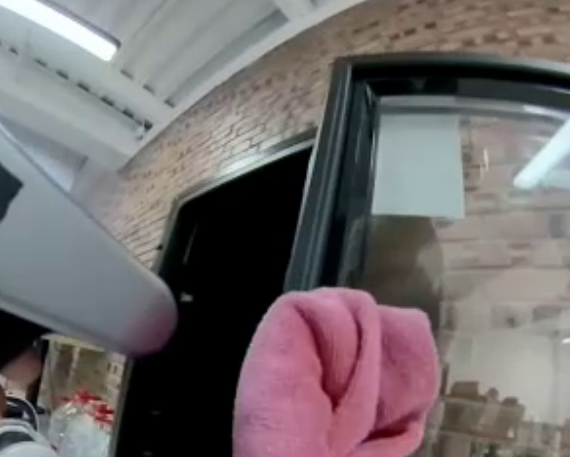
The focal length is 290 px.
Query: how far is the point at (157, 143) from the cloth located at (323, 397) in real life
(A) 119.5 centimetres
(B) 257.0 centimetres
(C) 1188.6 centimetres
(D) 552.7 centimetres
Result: B
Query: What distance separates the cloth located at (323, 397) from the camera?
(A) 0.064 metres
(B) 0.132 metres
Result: A
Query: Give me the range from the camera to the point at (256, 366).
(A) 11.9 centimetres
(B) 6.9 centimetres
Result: B
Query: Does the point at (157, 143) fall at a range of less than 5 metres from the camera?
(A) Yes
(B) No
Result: A
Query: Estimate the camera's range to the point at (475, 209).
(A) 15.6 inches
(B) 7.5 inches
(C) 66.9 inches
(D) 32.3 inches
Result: B
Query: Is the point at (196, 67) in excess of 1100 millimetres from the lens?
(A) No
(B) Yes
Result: B
